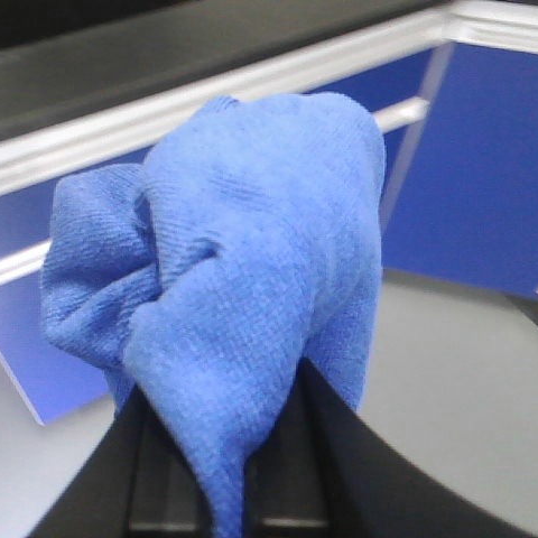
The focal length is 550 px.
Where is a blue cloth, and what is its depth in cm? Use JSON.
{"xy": [207, 263], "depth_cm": 9.0}
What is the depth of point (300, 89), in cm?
76.4
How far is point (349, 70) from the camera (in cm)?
80.4
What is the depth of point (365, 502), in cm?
6.5
